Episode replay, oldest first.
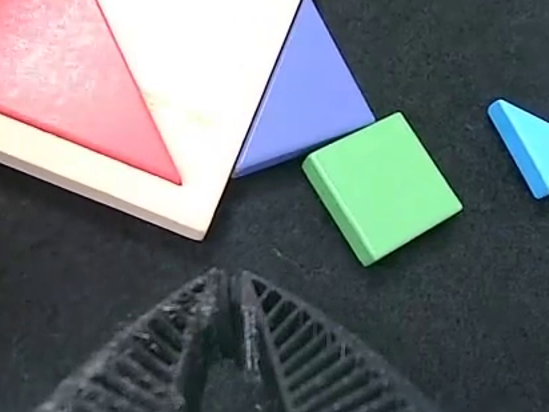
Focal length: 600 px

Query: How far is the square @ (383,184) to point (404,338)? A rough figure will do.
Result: 44 mm
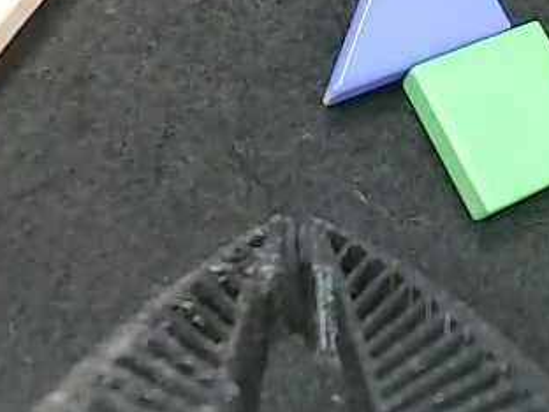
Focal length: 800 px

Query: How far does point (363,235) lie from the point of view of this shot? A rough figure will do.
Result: 166 mm
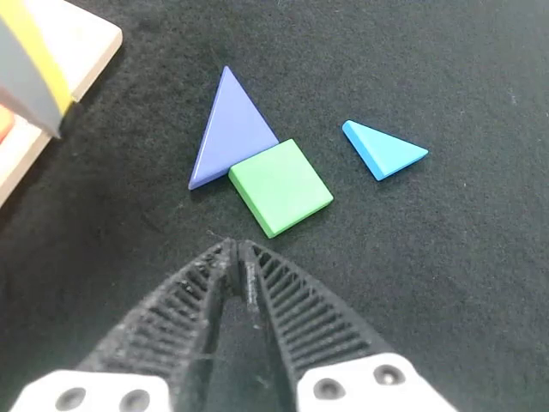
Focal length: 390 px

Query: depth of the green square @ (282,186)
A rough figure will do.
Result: 173 mm
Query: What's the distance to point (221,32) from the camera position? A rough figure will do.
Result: 206 mm
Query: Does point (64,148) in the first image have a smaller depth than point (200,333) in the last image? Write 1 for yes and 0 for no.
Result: 0
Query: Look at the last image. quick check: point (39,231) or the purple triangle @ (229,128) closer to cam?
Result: point (39,231)
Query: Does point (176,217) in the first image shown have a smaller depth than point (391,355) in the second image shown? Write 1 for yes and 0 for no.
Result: 0
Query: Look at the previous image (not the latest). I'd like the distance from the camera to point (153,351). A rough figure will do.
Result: 106 mm
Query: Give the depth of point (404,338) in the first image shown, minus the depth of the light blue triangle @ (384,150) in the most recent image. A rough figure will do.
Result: -29 mm
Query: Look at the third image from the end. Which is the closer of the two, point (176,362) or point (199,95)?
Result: point (176,362)
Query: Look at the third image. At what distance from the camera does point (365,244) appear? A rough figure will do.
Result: 184 mm
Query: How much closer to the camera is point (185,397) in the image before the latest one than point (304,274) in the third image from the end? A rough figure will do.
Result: 70 mm
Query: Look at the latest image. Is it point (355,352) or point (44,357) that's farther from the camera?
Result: point (44,357)
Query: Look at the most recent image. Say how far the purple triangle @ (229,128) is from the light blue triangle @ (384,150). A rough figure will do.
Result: 80 mm
